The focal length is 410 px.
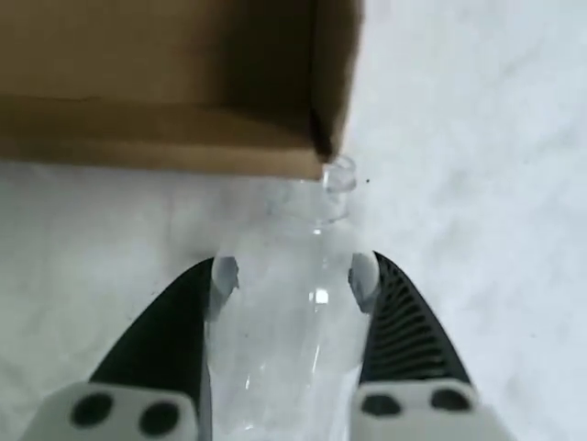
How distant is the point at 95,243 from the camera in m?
0.131

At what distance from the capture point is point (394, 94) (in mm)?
118

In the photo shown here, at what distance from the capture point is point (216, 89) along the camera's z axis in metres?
0.116

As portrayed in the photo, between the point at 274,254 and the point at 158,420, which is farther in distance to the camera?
the point at 274,254

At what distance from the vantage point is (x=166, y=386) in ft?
0.267

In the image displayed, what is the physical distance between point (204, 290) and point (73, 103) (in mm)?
61

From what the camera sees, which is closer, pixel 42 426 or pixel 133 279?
pixel 42 426

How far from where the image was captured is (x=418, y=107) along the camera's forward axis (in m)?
0.119

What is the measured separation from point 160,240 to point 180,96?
45 mm

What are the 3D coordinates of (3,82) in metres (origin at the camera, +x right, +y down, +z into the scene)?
(-0.084, -0.039, 0.115)

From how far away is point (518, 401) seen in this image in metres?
0.148

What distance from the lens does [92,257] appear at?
13.3cm

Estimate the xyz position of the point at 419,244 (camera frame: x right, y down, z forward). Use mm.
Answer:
(37, 8, 131)

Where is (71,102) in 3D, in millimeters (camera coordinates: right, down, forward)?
(-61, -31, 110)

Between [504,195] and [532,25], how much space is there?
4.7cm

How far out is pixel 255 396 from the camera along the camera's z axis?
147 mm

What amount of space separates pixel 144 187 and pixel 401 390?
92mm

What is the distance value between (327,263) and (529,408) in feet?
0.307

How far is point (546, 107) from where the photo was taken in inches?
4.68

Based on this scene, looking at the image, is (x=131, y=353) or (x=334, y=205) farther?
(x=334, y=205)

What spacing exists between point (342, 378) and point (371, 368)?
0.061m
